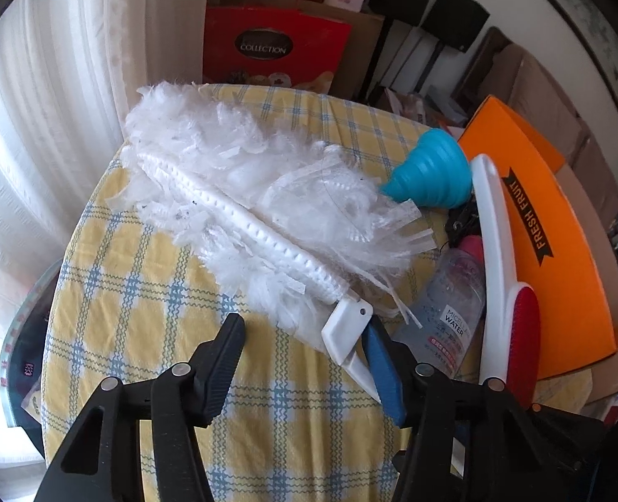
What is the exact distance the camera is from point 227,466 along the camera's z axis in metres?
0.084

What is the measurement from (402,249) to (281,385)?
3.26 inches

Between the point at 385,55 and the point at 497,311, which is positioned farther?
the point at 385,55

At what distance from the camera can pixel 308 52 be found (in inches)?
16.16

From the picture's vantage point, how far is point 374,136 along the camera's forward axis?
0.766 ft

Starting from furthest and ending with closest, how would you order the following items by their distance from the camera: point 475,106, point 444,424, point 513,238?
1. point 475,106
2. point 513,238
3. point 444,424

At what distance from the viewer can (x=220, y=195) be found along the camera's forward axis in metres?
0.092

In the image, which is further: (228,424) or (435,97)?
(435,97)

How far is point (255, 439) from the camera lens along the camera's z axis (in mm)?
94

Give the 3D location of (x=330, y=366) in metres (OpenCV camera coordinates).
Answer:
(0.011, 0.058, 0.120)

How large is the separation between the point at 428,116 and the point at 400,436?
0.724 m

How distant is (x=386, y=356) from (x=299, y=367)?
5.1 centimetres

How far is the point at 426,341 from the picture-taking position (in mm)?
106

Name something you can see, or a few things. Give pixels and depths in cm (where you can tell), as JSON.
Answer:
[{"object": "curtain", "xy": [43, 112]}, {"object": "yellow checked tablecloth", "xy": [138, 303], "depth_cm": 11.3}, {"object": "white duster", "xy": [242, 183], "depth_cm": 9.3}]

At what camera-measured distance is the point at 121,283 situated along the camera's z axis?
0.115m

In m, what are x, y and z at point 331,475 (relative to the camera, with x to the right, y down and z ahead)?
(0.012, 0.111, 0.091)

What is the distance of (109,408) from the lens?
49 mm

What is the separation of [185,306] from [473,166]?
204 mm
